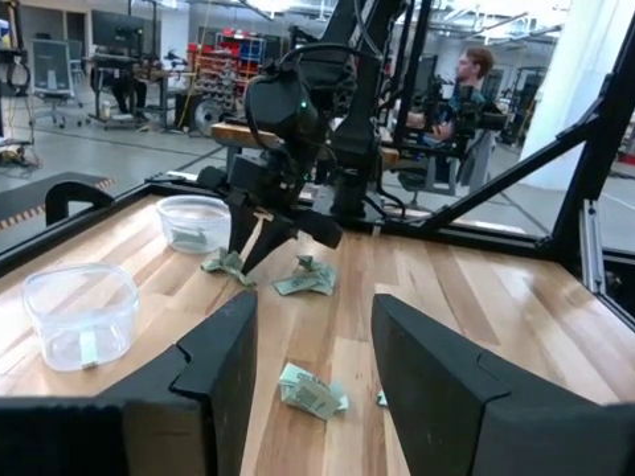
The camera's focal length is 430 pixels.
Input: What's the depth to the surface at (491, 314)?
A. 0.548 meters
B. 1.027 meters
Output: A. 0.548 meters
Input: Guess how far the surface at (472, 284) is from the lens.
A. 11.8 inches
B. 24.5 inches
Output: B. 24.5 inches
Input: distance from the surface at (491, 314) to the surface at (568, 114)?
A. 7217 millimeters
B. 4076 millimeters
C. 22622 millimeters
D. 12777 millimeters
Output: B. 4076 millimeters
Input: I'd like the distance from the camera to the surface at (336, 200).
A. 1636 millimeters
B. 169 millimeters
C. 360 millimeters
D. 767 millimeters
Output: D. 767 millimeters
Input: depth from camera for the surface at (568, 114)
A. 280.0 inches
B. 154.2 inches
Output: B. 154.2 inches
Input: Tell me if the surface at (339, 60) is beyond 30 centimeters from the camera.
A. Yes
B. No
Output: A. Yes
